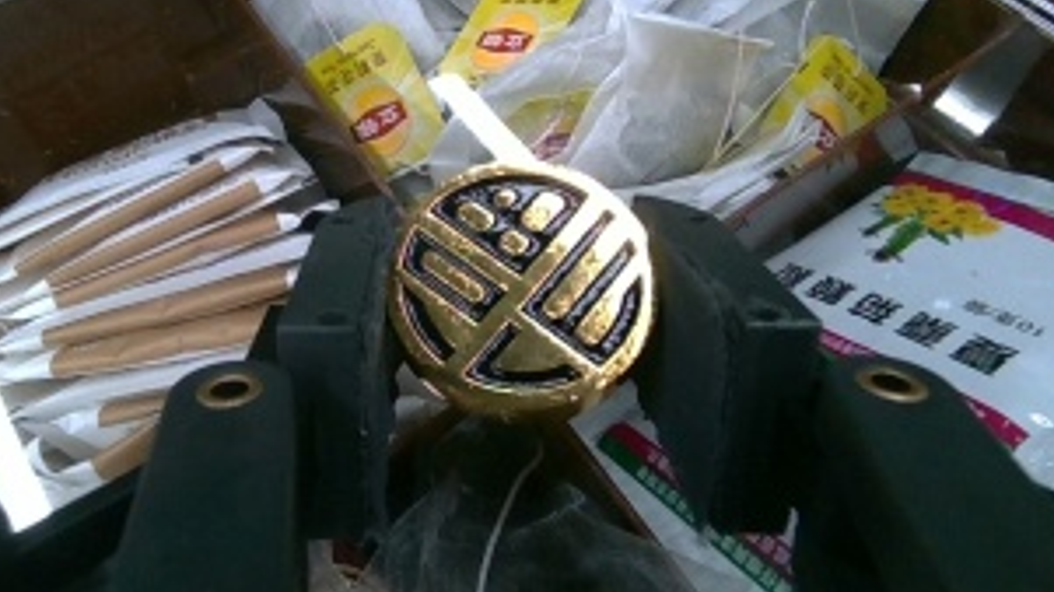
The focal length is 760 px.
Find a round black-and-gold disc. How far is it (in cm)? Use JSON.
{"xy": [523, 292], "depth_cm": 8.7}
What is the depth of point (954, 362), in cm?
11.8
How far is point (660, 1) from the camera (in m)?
0.159
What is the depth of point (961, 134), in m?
0.159
